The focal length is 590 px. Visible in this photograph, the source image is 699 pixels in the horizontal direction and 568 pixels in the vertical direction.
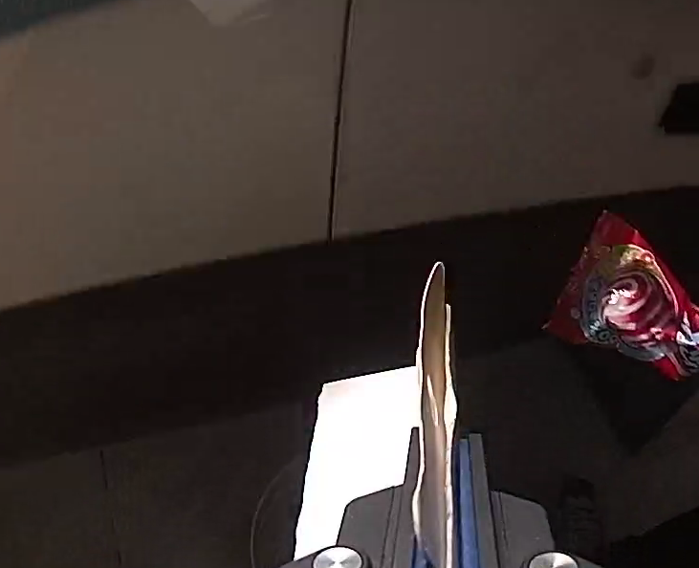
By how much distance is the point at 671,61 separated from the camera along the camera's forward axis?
27.1 cm

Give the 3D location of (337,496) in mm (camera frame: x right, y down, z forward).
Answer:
(-4, 54, 146)

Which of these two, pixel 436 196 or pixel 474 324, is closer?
pixel 436 196

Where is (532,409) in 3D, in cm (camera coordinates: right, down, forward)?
(29.3, 20.4, 91.1)

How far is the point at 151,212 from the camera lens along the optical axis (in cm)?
25.3

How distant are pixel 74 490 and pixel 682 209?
94.0cm

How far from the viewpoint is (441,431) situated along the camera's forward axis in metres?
0.11

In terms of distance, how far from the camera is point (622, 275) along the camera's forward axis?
0.525 feet

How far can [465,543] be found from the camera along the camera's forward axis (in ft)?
0.28

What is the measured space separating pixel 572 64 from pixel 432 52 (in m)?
0.08

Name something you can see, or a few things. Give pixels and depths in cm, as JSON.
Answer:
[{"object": "flat white paper packet", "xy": [432, 386], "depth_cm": 12.0}, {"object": "wrapper", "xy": [624, 308], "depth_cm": 15.9}]

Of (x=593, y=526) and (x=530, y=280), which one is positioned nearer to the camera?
(x=593, y=526)

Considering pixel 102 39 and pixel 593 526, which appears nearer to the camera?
pixel 102 39

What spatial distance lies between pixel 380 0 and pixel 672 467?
0.91 m

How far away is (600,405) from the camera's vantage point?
917 mm

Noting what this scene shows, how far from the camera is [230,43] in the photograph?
8.15 inches

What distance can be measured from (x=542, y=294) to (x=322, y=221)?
2.215 feet

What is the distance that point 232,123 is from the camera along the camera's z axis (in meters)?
0.23
